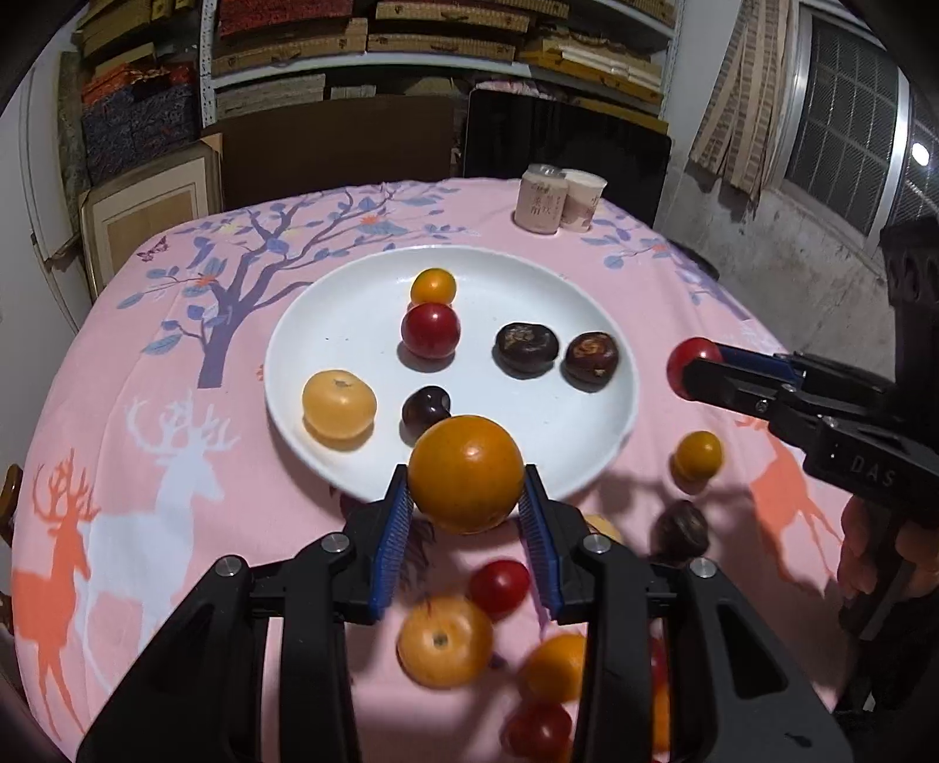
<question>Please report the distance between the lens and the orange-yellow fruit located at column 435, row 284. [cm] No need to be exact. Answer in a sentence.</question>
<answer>From where the picture was taken, the orange-yellow fruit located at column 435, row 284 is about 27 cm away.</answer>
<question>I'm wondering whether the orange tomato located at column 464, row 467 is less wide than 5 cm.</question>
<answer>Yes.</answer>
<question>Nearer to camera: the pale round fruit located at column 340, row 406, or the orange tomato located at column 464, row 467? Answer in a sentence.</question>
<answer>Measured from the camera, the closer of the pale round fruit located at column 340, row 406 and the orange tomato located at column 464, row 467 is the orange tomato.</answer>
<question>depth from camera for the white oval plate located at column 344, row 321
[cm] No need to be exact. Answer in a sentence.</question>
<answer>Looking through the camera, the white oval plate located at column 344, row 321 is about 27 cm away.</answer>
